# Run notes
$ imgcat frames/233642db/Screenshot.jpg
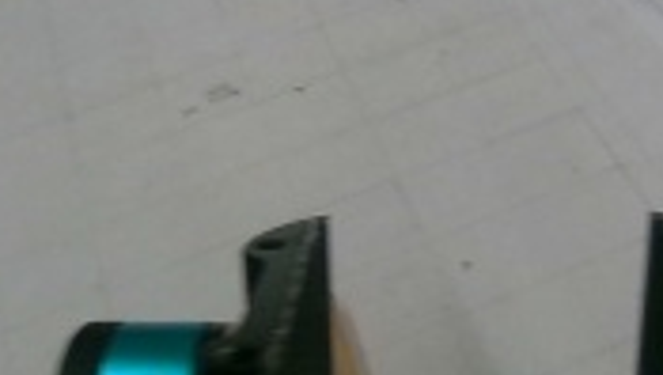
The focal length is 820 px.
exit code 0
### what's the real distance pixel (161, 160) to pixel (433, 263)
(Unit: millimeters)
roughly 74 mm

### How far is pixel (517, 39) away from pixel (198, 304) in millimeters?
roughly 104 mm

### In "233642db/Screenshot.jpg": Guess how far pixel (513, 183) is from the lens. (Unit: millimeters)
roughly 187 mm

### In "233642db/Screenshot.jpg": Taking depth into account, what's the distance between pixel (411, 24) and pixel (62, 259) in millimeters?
roughly 105 mm

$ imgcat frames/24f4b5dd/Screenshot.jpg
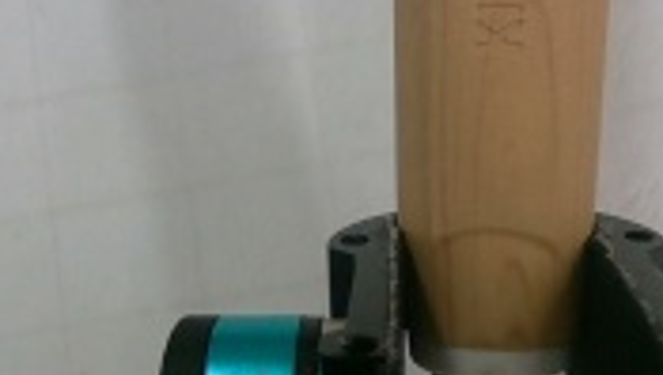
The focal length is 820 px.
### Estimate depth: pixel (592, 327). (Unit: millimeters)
roughly 94 mm

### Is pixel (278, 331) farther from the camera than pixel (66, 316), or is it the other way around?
pixel (66, 316)

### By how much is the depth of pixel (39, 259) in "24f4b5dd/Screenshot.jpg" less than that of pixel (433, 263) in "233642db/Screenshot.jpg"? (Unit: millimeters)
34 mm

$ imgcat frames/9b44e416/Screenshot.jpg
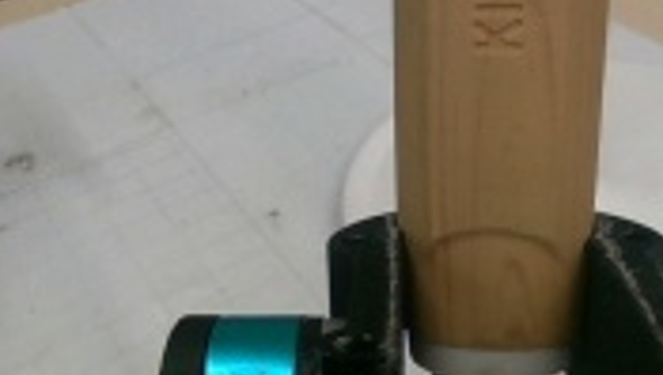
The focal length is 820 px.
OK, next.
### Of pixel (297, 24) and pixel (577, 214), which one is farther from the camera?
pixel (297, 24)

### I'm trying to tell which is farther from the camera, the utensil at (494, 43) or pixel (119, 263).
pixel (119, 263)

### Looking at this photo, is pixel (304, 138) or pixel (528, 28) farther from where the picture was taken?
pixel (304, 138)

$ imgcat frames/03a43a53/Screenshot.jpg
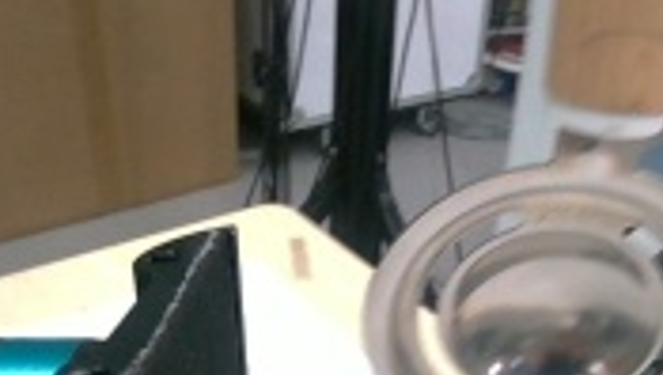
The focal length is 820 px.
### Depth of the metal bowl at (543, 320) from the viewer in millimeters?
roughly 145 mm

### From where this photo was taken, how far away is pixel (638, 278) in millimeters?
roughly 139 mm

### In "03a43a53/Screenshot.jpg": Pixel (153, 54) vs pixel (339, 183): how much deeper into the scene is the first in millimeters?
roughly 402 mm

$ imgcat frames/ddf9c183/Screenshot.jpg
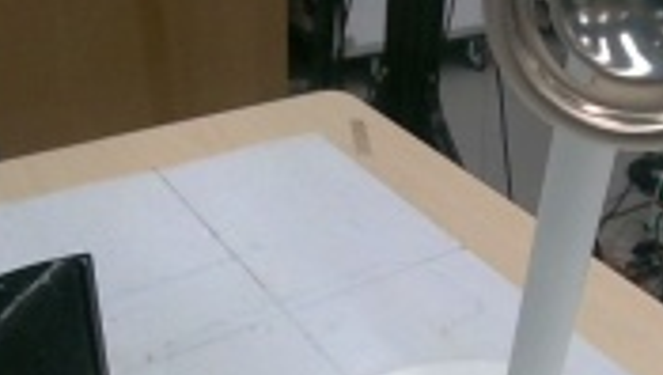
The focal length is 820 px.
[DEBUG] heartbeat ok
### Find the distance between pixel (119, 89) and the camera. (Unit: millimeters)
roughly 1916 mm

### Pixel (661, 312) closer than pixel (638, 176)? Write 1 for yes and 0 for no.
1

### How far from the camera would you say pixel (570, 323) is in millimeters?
roughly 258 mm

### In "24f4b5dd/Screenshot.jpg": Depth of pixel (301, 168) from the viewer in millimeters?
roughly 142 mm

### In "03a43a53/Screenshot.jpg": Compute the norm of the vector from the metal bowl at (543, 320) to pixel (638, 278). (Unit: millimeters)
roughly 18 mm

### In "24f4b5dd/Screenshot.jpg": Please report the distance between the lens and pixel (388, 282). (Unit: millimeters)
roughly 89 mm

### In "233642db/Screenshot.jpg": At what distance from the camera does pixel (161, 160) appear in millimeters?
roughly 207 mm

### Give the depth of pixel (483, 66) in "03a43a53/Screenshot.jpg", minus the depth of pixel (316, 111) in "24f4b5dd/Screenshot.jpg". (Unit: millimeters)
2503 mm

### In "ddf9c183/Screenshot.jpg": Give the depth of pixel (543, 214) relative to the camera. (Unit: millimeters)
roughly 240 mm

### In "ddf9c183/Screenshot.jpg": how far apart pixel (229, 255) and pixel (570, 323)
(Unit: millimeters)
roughly 291 mm

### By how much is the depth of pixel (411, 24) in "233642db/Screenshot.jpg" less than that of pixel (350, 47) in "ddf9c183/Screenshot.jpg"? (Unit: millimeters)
1929 mm

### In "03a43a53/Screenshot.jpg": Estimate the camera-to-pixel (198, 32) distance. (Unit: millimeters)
roughly 1948 mm

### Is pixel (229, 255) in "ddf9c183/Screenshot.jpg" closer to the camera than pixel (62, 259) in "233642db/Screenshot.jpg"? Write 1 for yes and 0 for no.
0

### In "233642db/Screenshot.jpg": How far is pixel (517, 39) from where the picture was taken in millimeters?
roughly 212 mm

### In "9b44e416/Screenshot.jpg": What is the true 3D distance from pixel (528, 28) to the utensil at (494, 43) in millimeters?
roughly 4 mm

